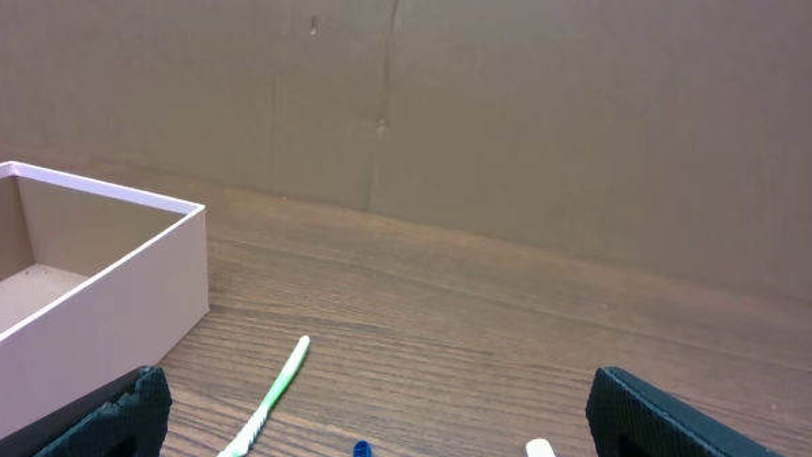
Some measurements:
1. What horizontal-and-vertical displacement aligns the gripper with the toothbrush? Reply in plain English.
Correction is 84 millimetres to the left and 163 millimetres down.
